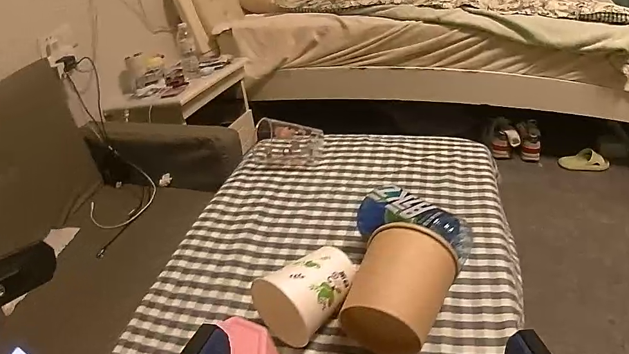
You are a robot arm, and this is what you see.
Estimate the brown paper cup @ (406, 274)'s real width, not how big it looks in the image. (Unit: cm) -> Close to 7.4 cm.
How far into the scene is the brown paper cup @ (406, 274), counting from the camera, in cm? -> Close to 31.3 cm.
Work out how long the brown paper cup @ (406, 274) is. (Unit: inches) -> 4.5 in or so.
